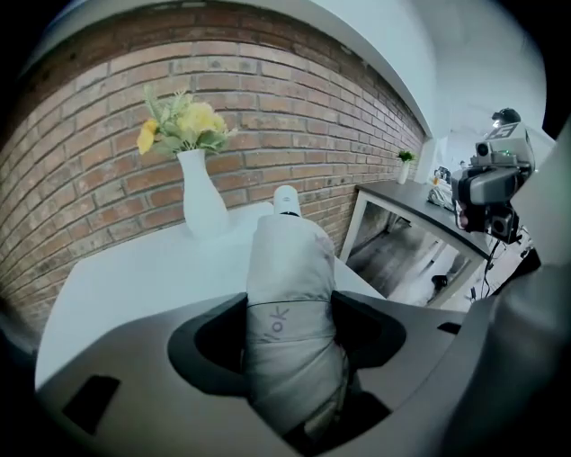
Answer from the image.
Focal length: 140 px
Query: How far does the camera sit from pixel column 300, row 330, in mm? Leave out the unit.
Result: 63
Query: Tell me the distance from the camera to pixel column 213, row 150. (in mm) Leave out the unit.
Result: 236
Query: How far off is pixel column 317, row 293 from whoever took this picture, in mm? Leave out the unit.
Result: 77
